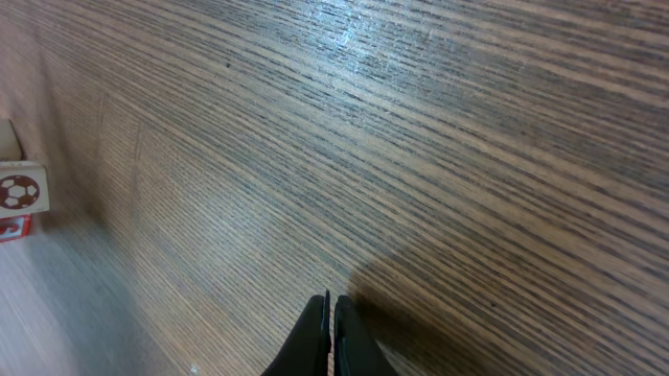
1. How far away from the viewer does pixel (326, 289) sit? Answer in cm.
10.4 cm
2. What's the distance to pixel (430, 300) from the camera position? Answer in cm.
8.7 cm
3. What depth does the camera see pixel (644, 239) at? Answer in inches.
2.5 in
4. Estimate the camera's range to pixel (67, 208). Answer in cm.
20.2 cm
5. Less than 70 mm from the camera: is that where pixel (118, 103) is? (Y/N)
N
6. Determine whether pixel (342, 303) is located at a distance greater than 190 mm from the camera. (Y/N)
N
